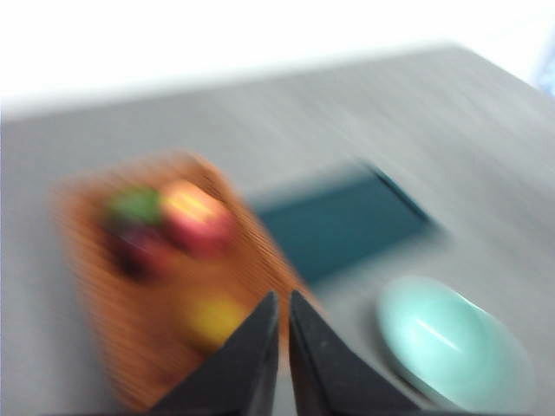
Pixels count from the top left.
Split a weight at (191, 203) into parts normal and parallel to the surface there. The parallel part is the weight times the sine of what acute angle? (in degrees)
6

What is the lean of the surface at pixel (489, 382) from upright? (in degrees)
88

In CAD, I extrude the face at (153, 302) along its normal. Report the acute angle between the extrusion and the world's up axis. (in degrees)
2

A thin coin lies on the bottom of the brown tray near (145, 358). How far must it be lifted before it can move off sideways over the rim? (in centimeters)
5.7

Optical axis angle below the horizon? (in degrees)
46

